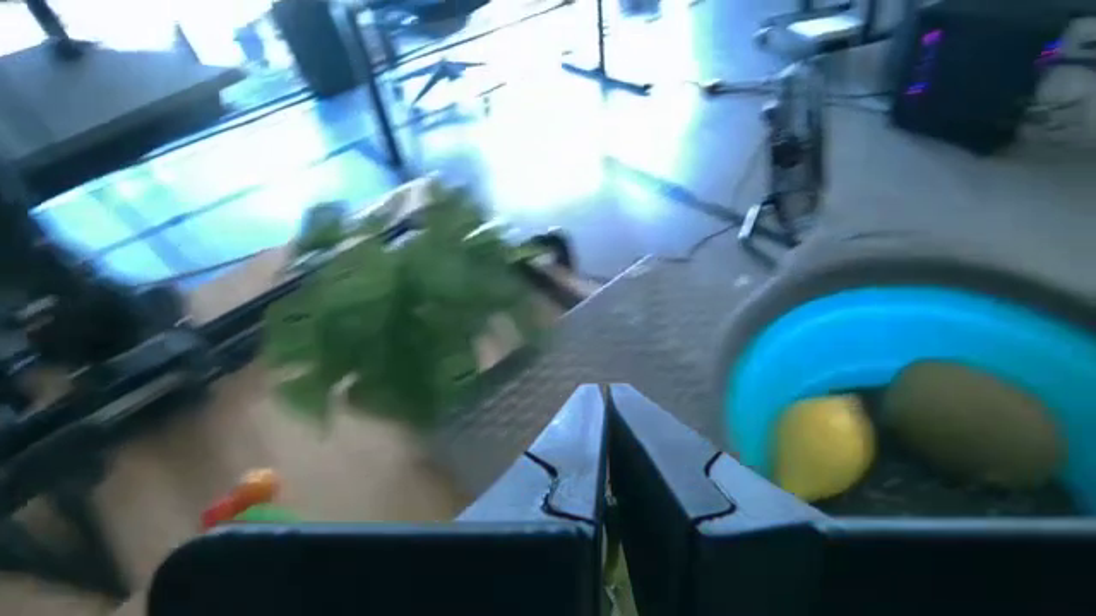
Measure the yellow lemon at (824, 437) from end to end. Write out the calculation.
Actual span ≈ 4.6 cm
Edges: (824, 397), (824, 498)
Span in pixels = 498 - 397 = 101 px
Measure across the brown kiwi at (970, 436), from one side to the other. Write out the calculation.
Actual span ≈ 5.0 cm
Edges: (952, 477), (998, 377)
Span in pixels = √((998 - 952)² + (477 - 377)²) = 110 px
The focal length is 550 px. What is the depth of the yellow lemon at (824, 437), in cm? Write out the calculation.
Distance = focal length · actual span / span in pixels = 550 · 4.6 / 101 = 25.0 cm
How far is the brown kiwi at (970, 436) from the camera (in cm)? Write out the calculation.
Distance = focal length · actual span / span in pixels = 550 · 5.0 / 110 = 25.0 cm
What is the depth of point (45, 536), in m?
0.243
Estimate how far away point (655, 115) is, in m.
2.770
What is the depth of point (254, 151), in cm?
290.5
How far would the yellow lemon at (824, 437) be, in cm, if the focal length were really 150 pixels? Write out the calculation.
Distance = focal length · actual span / span in pixels = 150 · 4.6 / 101 = 6.8 cm
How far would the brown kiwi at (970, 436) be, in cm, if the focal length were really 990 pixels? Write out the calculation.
Distance = focal length · actual span / span in pixels = 990 · 5.0 / 110 = 45.0 cm
